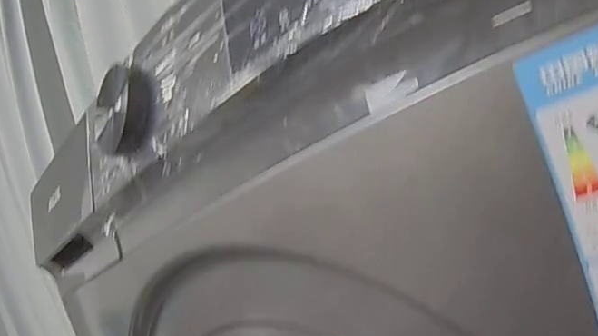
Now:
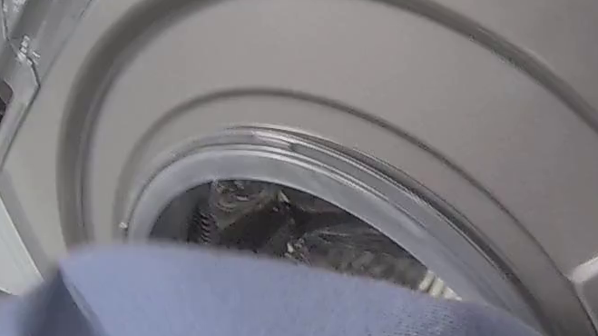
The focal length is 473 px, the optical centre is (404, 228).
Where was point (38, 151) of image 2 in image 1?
[113, 303]
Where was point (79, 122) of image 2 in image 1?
[157, 296]
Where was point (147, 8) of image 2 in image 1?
[231, 248]
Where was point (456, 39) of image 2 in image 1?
out of view
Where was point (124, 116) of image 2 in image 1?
[200, 308]
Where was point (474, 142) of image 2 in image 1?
out of view
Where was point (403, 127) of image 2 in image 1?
out of view
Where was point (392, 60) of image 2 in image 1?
out of view
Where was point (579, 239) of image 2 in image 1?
out of view
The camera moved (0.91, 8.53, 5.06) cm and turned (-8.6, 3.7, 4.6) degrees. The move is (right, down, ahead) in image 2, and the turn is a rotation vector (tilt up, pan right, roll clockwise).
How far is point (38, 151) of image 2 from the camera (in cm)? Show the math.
Match in image 1: (113, 303)
Lens distortion: too large to triangulate
Depth by eye ≈ 29.1 cm
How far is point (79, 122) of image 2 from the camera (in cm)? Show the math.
Match in image 1: (157, 296)
Lens distortion: too large to triangulate
Depth by eye ≈ 26.0 cm
